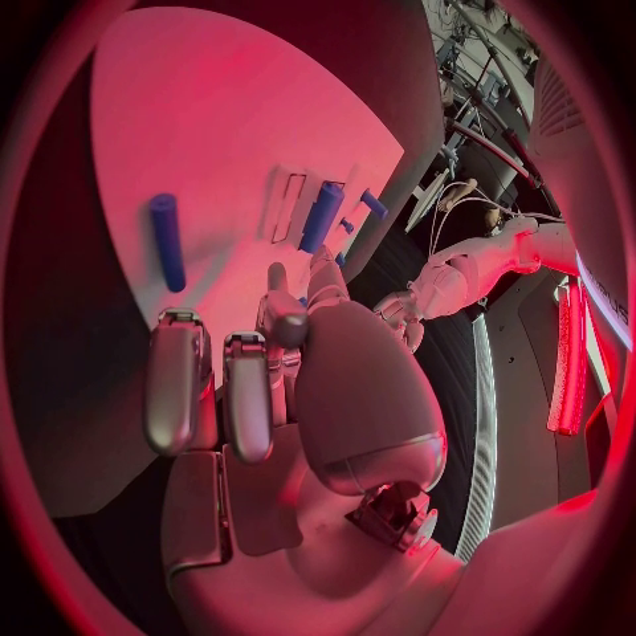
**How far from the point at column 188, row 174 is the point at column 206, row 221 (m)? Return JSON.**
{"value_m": 0.030}

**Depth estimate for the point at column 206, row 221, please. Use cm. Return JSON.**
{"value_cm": 9.8}

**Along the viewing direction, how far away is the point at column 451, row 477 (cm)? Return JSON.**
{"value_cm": 80.0}

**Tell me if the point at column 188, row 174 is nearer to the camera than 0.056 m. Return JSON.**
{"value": false}

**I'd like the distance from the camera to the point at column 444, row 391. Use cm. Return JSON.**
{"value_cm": 109.4}

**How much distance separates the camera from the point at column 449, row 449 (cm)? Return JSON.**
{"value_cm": 88.7}

